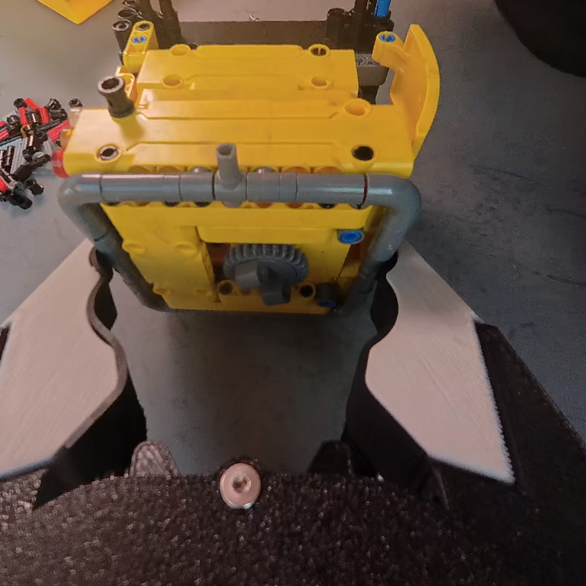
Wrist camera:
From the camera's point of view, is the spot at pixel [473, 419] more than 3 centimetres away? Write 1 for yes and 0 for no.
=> 1
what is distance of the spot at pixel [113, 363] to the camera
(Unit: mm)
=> approximately 73 millimetres
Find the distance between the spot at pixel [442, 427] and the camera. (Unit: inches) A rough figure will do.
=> approximately 3 inches
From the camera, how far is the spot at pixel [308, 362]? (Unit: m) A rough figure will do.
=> approximately 0.16 metres
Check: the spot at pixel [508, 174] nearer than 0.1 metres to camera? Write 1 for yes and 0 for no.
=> 0
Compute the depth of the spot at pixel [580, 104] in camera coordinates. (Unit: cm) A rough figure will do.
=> approximately 21 centimetres
